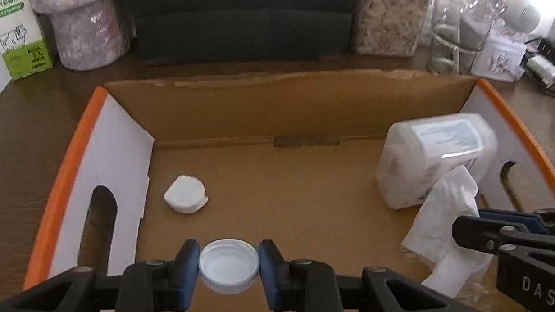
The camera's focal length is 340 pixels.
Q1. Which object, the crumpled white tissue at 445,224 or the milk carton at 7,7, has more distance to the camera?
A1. the milk carton

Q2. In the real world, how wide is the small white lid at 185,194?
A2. 3.0 cm

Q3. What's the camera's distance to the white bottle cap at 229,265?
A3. 13.2 cm

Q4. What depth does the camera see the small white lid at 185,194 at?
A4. 24.1 cm

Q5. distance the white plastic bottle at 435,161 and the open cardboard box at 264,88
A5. 13.5 cm

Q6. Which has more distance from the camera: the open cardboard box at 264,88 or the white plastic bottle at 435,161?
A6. the open cardboard box

